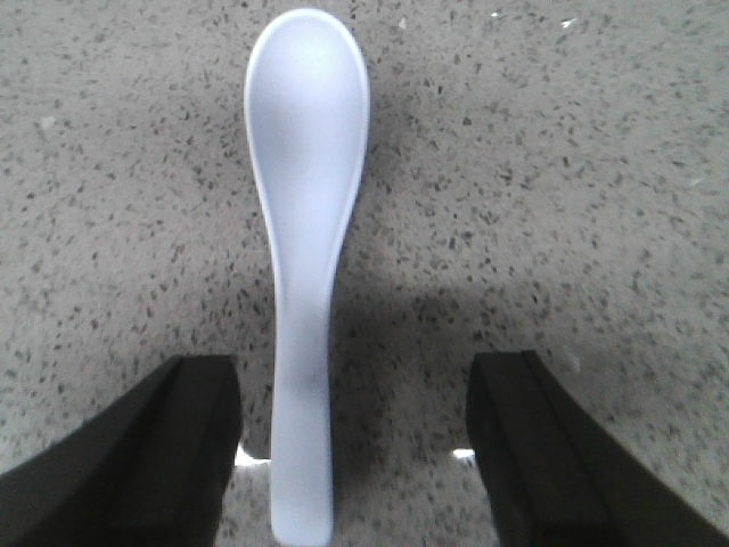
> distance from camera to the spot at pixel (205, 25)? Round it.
approx. 20 centimetres
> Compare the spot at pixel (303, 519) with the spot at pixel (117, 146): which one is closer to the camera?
the spot at pixel (303, 519)
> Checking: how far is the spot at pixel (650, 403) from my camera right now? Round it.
approx. 18 centimetres
